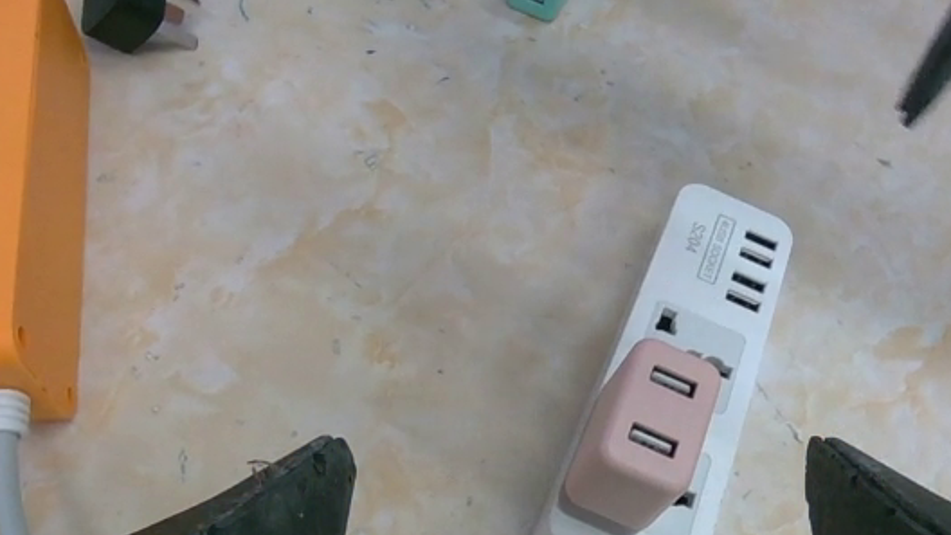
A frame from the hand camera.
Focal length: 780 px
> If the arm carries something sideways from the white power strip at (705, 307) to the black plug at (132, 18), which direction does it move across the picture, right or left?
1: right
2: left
2
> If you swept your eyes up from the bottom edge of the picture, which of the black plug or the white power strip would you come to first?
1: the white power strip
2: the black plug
1
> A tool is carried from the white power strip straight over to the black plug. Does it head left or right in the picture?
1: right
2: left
2
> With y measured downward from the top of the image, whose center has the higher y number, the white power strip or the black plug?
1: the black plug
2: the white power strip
2
